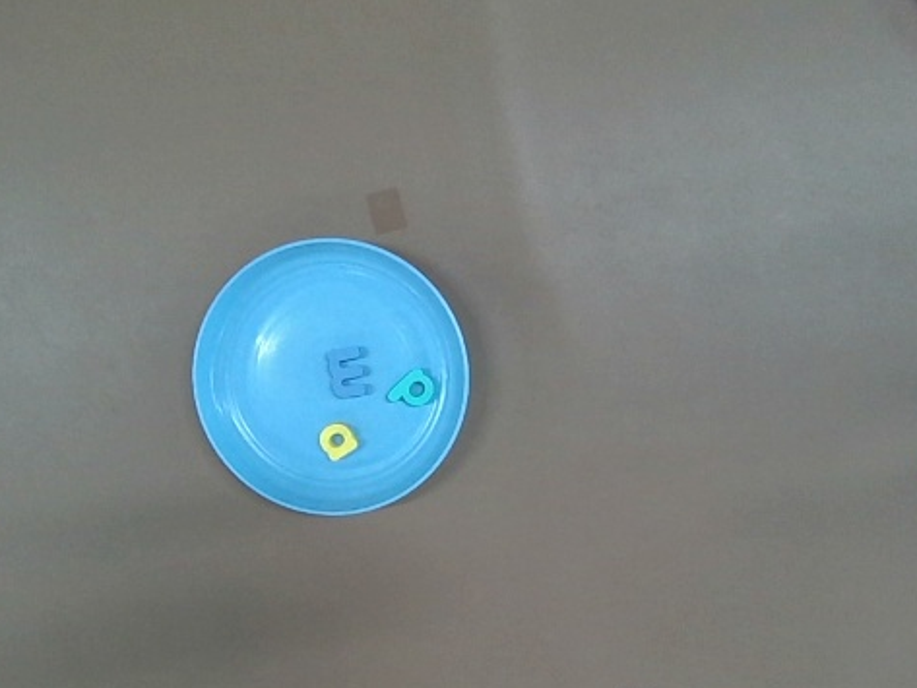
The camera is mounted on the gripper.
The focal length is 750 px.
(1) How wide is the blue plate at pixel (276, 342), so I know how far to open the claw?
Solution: Approx. 198 millimetres
